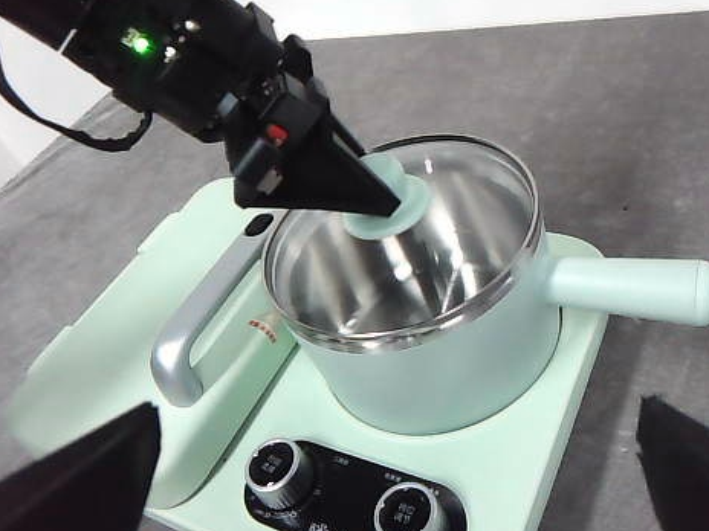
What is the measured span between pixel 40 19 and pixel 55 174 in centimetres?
67.1

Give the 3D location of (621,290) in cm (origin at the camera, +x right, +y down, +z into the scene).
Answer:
(13.1, 1.2, 33.1)

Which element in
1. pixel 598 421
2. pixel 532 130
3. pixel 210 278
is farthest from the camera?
pixel 532 130

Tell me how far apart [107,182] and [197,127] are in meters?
0.560

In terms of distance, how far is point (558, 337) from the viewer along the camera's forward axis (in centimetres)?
39.6

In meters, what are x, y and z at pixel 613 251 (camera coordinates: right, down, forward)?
(0.191, -0.011, 0.497)

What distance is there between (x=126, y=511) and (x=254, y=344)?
0.333 m

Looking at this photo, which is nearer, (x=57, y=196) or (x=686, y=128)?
(x=686, y=128)

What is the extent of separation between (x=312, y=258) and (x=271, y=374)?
0.090 metres

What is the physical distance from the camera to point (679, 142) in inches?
21.75

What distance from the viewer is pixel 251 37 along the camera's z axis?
31.3 cm

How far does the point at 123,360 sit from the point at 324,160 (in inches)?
8.60

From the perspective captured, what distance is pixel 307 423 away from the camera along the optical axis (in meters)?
0.420

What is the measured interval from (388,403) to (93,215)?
545 millimetres

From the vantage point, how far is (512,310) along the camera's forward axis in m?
0.341

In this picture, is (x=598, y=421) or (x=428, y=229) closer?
(x=428, y=229)

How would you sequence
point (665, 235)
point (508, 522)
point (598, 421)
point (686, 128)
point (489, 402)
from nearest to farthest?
1. point (508, 522)
2. point (489, 402)
3. point (598, 421)
4. point (665, 235)
5. point (686, 128)

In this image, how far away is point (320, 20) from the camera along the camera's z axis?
91.7 cm

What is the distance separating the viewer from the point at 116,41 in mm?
296

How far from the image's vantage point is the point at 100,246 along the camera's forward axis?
74.6 centimetres

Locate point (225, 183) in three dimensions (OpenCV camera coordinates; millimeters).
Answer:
(-107, -68, 583)

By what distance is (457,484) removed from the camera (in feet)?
1.172

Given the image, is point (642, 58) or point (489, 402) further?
point (642, 58)
